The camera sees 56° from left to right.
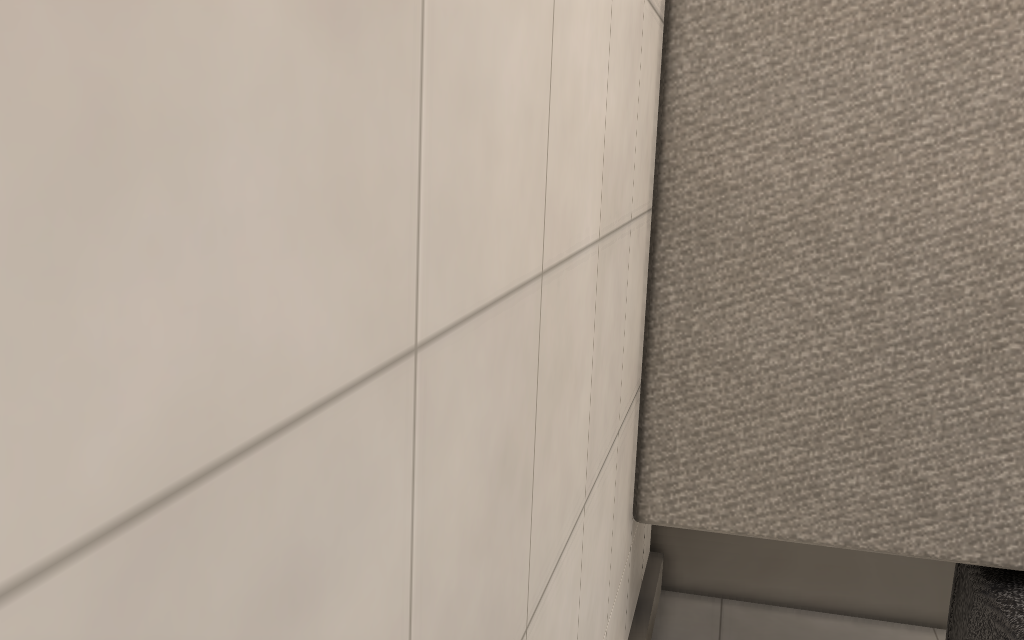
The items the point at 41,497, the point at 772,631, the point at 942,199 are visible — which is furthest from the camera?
the point at 772,631

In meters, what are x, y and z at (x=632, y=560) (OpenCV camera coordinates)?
(0.222, 0.444, 1.793)

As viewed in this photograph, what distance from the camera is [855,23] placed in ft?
4.873

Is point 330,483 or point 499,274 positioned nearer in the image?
point 330,483

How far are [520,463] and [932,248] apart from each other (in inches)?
40.72

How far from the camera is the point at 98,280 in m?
0.235

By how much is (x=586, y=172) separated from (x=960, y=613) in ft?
4.161

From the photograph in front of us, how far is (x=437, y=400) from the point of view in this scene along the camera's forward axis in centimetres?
51.5

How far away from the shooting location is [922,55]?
1471 mm

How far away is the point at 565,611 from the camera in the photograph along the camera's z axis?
1.024 m

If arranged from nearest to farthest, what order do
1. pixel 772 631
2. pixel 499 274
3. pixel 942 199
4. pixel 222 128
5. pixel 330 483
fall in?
pixel 222 128
pixel 330 483
pixel 499 274
pixel 942 199
pixel 772 631

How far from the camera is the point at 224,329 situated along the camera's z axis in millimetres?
294

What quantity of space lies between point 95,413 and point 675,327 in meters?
1.440

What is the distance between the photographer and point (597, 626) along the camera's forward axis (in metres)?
1.324

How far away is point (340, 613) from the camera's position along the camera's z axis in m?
0.404

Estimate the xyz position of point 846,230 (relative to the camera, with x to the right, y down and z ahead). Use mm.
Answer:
(529, -142, 1538)

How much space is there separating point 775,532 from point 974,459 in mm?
336

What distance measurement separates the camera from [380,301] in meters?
0.421

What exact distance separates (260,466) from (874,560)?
6.712 feet

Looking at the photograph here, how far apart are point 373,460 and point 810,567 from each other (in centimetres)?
192.8

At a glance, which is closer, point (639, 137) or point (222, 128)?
point (222, 128)

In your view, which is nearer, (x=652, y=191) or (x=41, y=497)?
(x=41, y=497)

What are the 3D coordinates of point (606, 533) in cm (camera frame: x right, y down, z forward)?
(13.0, 29.5, 134.2)
